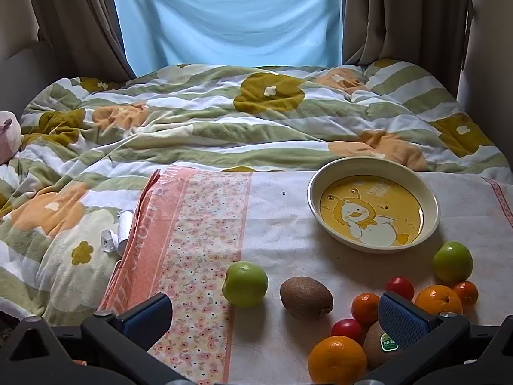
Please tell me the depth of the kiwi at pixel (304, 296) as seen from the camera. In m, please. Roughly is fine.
0.34 m
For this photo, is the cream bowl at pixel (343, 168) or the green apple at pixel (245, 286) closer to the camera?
The green apple
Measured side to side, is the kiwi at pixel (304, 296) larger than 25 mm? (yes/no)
Yes
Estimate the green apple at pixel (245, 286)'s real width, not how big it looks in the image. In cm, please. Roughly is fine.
5 cm
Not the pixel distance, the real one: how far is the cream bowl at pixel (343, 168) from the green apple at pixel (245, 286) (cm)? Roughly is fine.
27 cm
